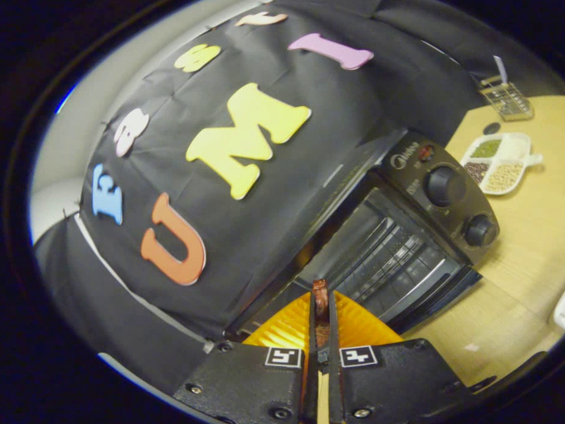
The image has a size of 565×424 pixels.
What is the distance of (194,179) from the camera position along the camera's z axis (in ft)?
1.96

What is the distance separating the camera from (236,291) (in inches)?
23.03

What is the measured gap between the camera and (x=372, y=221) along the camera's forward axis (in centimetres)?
36.3

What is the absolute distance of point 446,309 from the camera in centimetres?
14.5

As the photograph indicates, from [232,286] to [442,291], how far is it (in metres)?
0.59

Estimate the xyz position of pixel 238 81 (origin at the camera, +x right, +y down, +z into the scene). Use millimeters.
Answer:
(-197, -542, 551)

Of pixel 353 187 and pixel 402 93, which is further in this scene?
pixel 402 93

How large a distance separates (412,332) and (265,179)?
523mm

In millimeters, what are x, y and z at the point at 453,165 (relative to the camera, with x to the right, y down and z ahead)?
(134, -46, 108)

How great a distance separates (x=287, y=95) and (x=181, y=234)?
0.62 m

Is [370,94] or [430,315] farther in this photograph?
[370,94]

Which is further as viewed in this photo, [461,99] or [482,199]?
[461,99]

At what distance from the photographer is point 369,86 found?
1.487ft

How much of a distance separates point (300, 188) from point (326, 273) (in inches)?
10.45

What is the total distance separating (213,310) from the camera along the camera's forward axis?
609mm

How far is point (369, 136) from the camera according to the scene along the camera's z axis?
477 millimetres

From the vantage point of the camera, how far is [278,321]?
0.10m

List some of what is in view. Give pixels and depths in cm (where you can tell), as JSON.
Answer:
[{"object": "wire rack", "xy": [394, 256]}, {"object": "black toaster oven", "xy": [416, 231]}, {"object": "orange ribbed plate", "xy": [355, 326], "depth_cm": 8.5}, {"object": "light wooden worktop", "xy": [543, 237]}]
